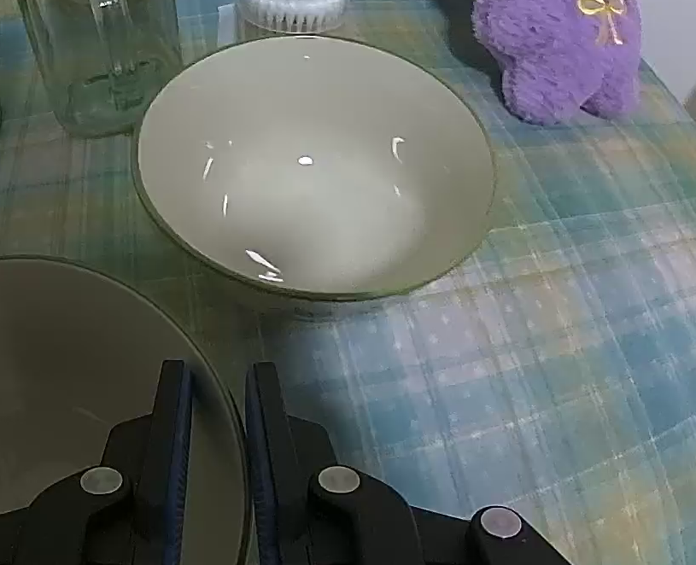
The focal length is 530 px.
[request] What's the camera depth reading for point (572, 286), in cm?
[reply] ~24.0 cm
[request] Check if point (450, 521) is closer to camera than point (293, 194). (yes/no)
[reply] yes
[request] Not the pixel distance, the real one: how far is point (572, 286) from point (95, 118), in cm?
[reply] ~25.0 cm
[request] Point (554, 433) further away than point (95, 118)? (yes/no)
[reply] no
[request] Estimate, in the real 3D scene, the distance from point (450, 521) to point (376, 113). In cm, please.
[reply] ~16.4 cm
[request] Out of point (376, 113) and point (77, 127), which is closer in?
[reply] point (376, 113)
